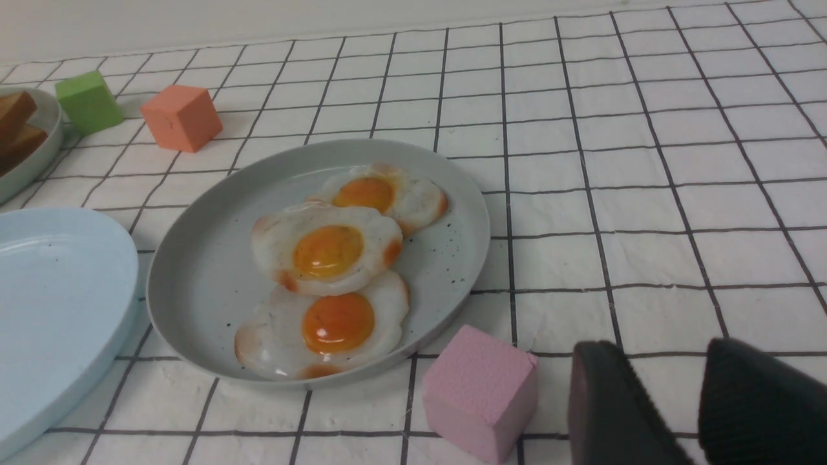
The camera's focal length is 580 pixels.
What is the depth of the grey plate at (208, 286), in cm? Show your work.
Physical span: about 18.4 cm
Edges: (149, 311), (488, 221)
Span in pixels = sqrt((488 - 149)^2 + (311 - 221)^2) = 351 px
Distance = focal length * physical span / span in pixels = 580 * 18.4 / 351 = 30.4 cm
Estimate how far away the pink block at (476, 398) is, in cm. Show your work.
Physical span: about 4.8 cm
Edges: (451, 442), (508, 343)
Span in pixels = sqrt((508 - 451)^2 + (442 - 343)^2) = 114 px
Distance = focal length * physical span / span in pixels = 580 * 4.8 / 114 = 24.4 cm
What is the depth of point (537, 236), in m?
0.330
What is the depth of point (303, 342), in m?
0.289
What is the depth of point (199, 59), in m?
0.566
